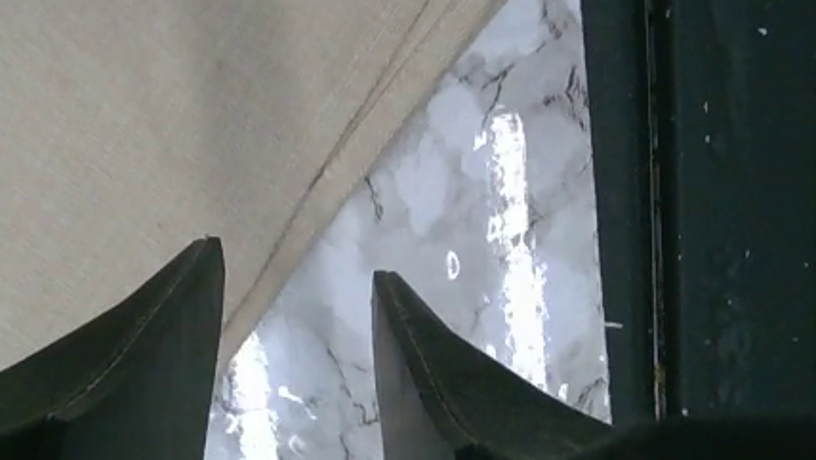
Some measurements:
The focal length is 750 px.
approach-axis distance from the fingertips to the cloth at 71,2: 8.5 cm
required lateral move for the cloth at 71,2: Left
